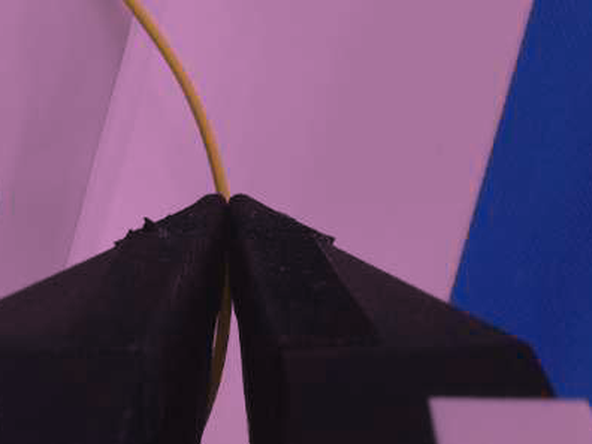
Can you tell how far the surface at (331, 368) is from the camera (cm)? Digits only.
7.5
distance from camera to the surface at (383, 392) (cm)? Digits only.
7.3
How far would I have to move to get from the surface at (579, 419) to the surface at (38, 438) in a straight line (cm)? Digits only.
3.8
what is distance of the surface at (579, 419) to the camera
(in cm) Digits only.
7.1
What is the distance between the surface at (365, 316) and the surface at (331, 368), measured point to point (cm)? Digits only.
1.6
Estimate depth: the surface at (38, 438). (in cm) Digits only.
6.5
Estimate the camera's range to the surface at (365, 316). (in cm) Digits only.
9.0
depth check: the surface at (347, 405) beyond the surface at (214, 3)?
No.
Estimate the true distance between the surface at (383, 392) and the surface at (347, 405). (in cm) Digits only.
0.3
